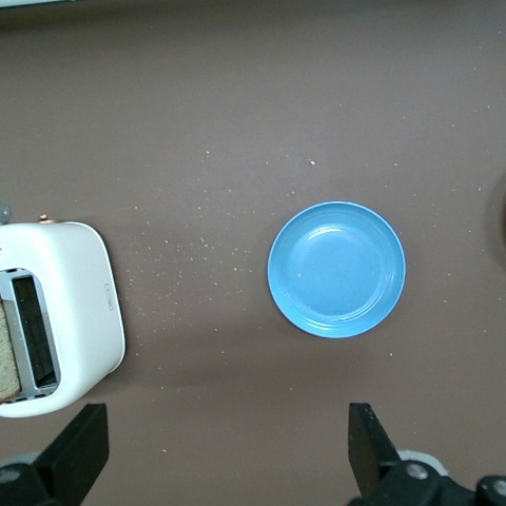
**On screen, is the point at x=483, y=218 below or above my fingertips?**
above

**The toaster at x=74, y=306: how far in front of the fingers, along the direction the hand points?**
30.7 centimetres

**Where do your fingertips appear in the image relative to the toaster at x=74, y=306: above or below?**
below

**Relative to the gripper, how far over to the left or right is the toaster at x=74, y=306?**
left 20.1 centimetres

